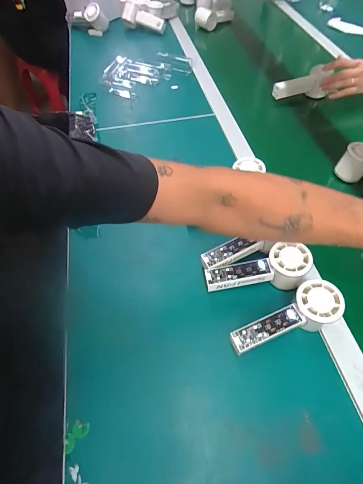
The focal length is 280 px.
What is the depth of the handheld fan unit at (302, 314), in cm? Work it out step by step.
Edges: (233, 347), (340, 291)
Real size ≈ 16.2 cm
Size in the image = √((340 - 233)² + (347 - 291)²) = 121 px
Distance from the camera = focal length × real size / size in the image = 280 × 16.2 / 121 = 37.5 cm
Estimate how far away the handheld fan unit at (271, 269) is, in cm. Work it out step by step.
Edges: (204, 269), (312, 267)
Real size ≈ 15.9 cm
Size in the image = √((312 - 204)² + (269 - 267)²) = 108 px
Distance from the camera = focal length × real size / size in the image = 280 × 15.9 / 108 = 41.2 cm
